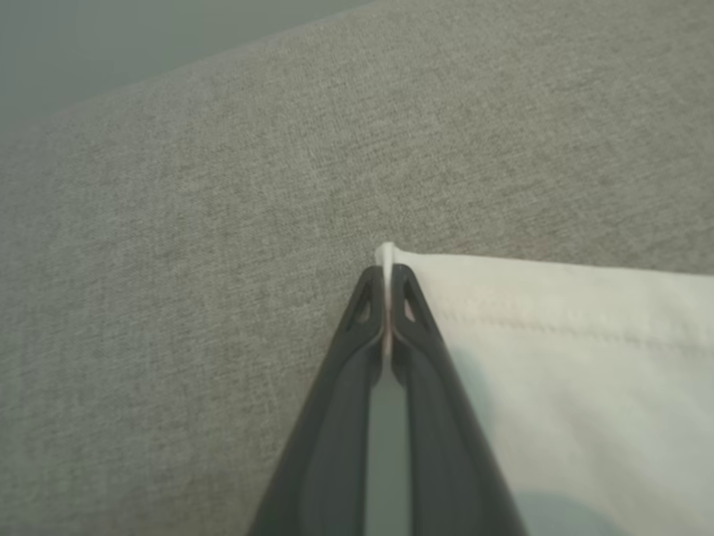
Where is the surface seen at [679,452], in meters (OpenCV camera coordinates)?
(0.068, 0.039, 0.071)

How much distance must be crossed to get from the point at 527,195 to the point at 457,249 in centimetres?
2.6

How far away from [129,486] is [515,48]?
0.583ft

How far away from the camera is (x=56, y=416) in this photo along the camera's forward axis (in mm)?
103

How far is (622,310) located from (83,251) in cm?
16.1

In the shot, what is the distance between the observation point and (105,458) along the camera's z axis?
0.316 ft

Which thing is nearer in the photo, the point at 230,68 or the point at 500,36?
the point at 500,36

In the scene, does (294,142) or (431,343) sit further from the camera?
(294,142)

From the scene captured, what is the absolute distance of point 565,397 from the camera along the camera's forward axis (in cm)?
7.8

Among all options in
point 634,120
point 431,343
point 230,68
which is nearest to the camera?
point 431,343

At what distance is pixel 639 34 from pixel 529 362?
12.3cm

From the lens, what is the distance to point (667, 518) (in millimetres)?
68

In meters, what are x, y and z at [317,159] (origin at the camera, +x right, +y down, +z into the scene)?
(-0.013, -0.035, 0.117)

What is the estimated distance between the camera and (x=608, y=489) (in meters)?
0.072

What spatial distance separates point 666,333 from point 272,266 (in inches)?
4.01

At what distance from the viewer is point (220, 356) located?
0.100 m

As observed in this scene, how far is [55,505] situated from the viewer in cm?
9.5

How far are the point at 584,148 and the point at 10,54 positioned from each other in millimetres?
472

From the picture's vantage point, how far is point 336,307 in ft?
0.321

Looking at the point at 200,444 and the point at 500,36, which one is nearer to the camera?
the point at 200,444

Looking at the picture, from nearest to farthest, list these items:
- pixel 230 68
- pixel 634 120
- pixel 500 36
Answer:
pixel 634 120 < pixel 500 36 < pixel 230 68

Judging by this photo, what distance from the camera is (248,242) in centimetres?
11.0

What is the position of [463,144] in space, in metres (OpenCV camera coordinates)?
(0.033, -0.038, 0.109)
